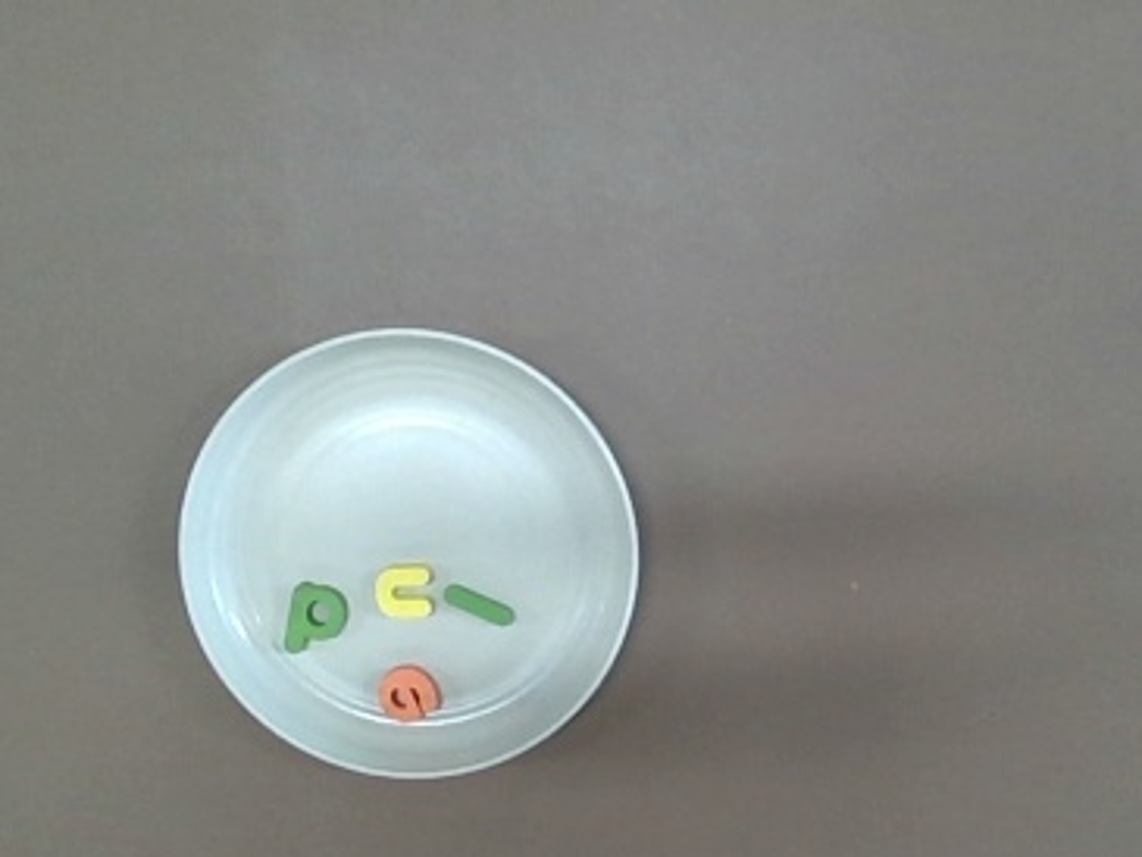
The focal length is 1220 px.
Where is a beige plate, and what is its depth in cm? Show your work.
Pixel: (408, 555)
Opposite edges: (176, 553), (642, 553)
Size in pixels = 642 − 176 = 466 px
True size ≈ 20.1 cm
Distance = focal length × true size / size in pixels = 1220 × 20.1 / 466 = 52.6 cm
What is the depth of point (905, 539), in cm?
54.7
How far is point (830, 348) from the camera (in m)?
0.533
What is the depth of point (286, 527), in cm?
54.2
